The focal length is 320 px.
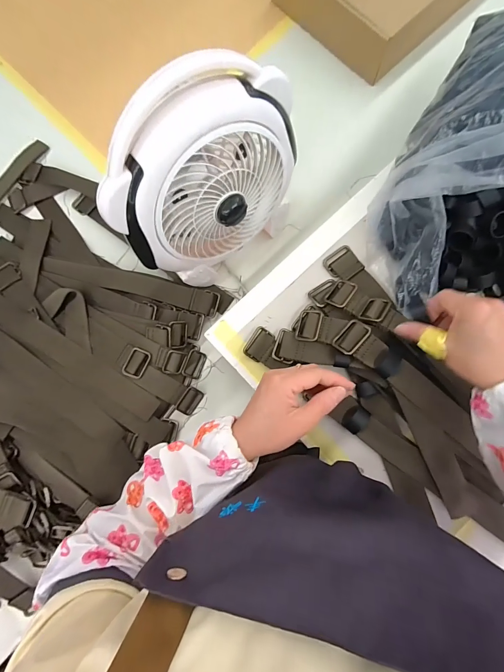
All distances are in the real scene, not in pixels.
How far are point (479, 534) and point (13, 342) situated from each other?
66.6 cm

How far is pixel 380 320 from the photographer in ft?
1.241

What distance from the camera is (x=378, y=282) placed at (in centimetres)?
43.7

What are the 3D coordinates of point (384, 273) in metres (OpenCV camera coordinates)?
(0.180, -0.084, 0.434)

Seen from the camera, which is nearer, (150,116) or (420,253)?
(150,116)

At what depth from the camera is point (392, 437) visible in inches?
15.36

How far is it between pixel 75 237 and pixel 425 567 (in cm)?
63.4

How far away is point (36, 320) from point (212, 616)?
467 millimetres

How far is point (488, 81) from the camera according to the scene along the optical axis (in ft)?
1.151

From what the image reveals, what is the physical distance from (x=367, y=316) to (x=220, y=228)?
0.718 feet

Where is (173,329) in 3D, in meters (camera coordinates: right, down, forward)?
(-0.117, -0.010, 0.477)

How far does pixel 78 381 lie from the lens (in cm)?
45.7

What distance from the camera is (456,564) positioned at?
0.202 metres

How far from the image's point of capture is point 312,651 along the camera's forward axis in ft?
0.523

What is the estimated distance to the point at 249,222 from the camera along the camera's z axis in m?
0.447

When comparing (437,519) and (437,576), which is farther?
(437,519)

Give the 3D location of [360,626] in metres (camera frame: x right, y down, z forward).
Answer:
(0.055, 0.146, 0.160)

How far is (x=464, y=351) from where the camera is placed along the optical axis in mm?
288

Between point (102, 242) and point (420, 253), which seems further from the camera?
point (102, 242)

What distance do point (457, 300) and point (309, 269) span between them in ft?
0.638

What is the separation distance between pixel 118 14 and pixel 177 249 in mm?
601

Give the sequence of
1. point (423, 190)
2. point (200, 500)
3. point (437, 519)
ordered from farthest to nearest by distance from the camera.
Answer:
point (437, 519) > point (423, 190) > point (200, 500)

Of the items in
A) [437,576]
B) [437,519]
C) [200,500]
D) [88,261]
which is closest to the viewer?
[437,576]
